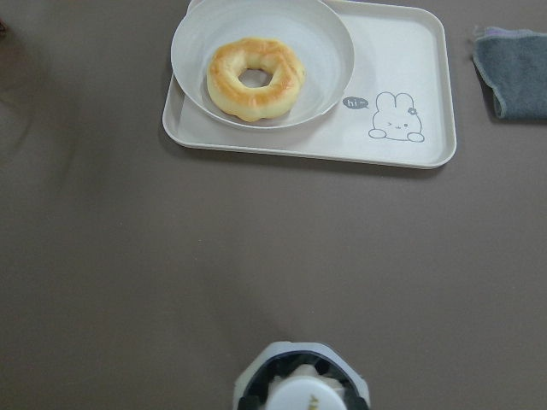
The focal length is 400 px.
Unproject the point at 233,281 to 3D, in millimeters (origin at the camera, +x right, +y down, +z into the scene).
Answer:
(-37, 68, 363)

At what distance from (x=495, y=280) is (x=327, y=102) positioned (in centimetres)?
24.2

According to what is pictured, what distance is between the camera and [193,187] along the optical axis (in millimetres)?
397

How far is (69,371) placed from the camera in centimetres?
32.9

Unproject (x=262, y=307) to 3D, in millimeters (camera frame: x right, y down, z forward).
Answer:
(-10, 90, 354)

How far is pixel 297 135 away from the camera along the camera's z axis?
422mm

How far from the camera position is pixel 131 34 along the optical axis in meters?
0.470

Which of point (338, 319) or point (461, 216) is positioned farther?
point (461, 216)

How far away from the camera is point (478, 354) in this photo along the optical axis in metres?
0.346

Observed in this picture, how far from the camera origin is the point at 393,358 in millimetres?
342

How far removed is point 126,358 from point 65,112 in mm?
266

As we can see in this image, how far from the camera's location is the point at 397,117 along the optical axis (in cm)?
43.7

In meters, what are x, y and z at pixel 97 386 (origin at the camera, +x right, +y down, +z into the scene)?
(-0.144, 0.147, 0.325)

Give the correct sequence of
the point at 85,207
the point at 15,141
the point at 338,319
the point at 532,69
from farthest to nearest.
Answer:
the point at 532,69, the point at 15,141, the point at 85,207, the point at 338,319

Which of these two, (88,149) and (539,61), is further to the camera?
(539,61)

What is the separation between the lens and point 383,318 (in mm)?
355

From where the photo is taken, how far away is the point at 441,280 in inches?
14.57

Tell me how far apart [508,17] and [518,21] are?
0.042ft

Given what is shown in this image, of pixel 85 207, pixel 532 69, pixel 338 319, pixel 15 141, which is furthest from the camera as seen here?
pixel 532 69

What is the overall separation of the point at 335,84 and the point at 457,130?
143mm

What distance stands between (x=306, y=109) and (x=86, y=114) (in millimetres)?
236

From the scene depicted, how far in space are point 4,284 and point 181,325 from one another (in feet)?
0.538
